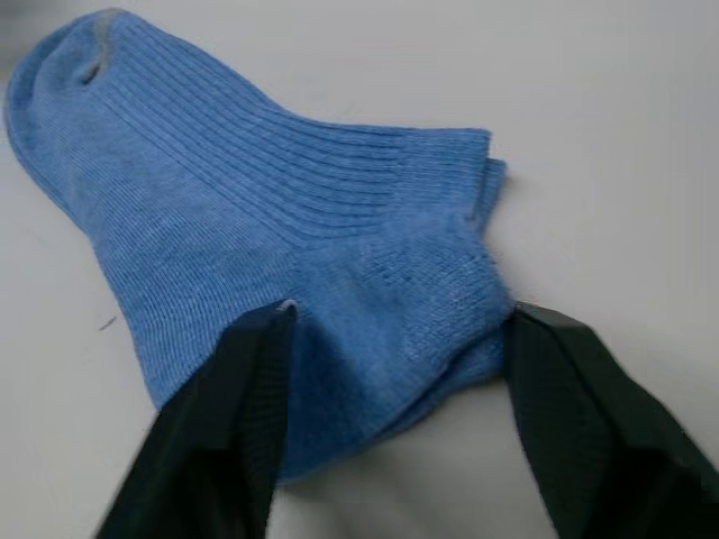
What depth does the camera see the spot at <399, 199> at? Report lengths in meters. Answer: 0.111
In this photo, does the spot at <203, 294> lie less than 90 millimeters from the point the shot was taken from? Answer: no
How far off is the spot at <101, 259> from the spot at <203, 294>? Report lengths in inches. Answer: 1.5
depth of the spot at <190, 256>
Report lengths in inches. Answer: 4.7
